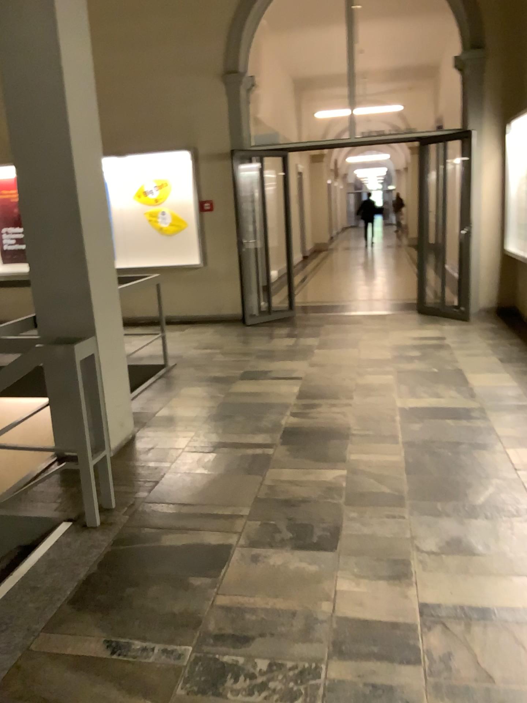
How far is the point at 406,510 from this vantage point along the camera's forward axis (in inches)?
111

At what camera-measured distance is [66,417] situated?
2.77 meters

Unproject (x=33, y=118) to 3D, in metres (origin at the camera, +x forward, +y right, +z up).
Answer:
(3.24, -1.26, 1.26)

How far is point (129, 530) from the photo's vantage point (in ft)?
9.13

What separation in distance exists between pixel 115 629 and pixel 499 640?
132 cm

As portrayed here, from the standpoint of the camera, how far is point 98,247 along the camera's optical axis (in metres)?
3.64

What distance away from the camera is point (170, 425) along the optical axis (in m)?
4.16

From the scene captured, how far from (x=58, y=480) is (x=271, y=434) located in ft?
4.39

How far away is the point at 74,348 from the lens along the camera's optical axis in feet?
8.93

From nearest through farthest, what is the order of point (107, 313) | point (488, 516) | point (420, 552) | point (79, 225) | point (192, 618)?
point (192, 618), point (420, 552), point (488, 516), point (79, 225), point (107, 313)

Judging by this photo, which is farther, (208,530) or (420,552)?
(208,530)

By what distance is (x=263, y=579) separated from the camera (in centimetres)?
236

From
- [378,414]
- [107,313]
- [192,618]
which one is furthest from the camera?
[378,414]

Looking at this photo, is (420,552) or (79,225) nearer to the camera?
(420,552)

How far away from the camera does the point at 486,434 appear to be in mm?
3668

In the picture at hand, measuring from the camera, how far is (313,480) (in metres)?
3.18

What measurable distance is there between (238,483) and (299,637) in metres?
1.22

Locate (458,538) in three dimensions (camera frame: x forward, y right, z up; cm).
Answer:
(256, 84, -81)

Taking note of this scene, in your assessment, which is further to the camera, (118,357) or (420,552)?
(118,357)

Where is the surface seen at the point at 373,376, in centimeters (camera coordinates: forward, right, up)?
(494, 90, -22)

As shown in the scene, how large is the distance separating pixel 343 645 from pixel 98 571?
108cm

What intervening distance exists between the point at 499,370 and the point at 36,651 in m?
4.03

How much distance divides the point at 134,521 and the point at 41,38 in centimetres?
252
